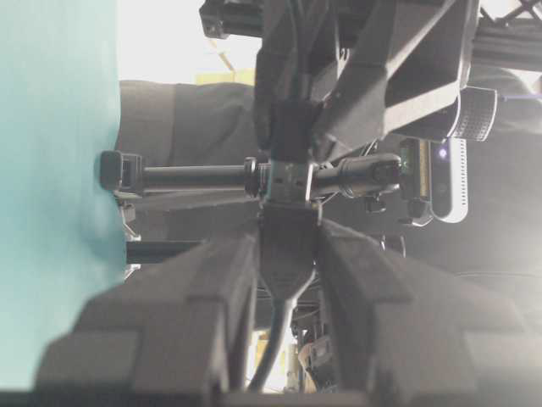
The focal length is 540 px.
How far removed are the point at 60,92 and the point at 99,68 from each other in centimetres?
8.6

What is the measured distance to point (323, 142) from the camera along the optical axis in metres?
0.140

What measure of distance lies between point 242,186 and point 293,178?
1.214 ft

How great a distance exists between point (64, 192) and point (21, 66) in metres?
0.098

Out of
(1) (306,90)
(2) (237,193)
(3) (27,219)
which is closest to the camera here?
(1) (306,90)

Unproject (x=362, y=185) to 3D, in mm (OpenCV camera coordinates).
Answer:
(96, -14, 510)

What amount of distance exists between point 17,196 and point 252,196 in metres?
0.234

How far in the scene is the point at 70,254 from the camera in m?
0.414

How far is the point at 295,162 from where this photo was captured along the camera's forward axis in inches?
6.21

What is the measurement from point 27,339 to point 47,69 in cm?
19.1

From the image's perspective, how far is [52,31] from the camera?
40.5cm

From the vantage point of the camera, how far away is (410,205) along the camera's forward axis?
46.7 centimetres

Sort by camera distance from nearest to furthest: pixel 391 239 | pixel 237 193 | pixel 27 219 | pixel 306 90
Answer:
pixel 306 90
pixel 27 219
pixel 391 239
pixel 237 193

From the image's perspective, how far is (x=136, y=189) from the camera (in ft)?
1.679

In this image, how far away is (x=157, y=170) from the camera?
1.768ft

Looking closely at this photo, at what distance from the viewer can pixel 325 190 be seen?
0.549 metres

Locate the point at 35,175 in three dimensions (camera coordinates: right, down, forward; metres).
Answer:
(-0.156, -0.017, 0.371)

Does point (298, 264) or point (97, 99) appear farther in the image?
point (97, 99)

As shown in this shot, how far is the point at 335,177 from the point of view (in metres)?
0.533

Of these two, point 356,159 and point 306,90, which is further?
point 356,159

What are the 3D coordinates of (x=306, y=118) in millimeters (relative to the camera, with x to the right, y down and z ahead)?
(12, -21, 139)

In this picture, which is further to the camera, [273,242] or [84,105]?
[84,105]

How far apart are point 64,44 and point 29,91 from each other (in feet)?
0.239
